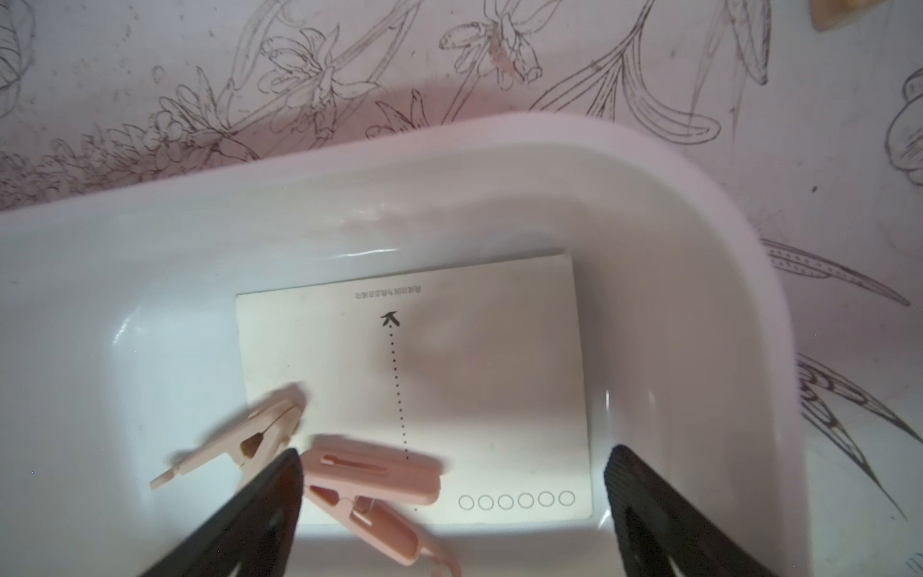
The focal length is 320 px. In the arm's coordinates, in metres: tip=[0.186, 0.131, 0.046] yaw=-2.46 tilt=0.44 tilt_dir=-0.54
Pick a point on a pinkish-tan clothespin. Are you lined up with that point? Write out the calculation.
Pinkish-tan clothespin: pixel (351, 482)
Going straight down, the gripper lands at: (468, 414)
Gap right in the picture ≈ -0.044 m
Gap up in the picture ≈ -0.024 m
Picture right, in the arm's axes = (cos(yaw), sin(yaw)) = (cos(-2.46), sin(-2.46)) = (-0.777, -0.630)
Picture up, in the arm's axes = (-sin(yaw), cos(yaw)) = (0.630, -0.777)
Move = gap right × picture right + gap up × picture up = -0.044 × (-0.777, -0.630) + (-0.024) × (0.630, -0.777) = (0.019, 0.046) m
Goal = tip + move = (0.186, 0.131) + (0.019, 0.046) = (0.205, 0.177) m
Length of the move = √(0.019² + 0.046²) = 0.050 m
Lined up (within 0.02 m)? 0.050 ≥ 0.02, so no
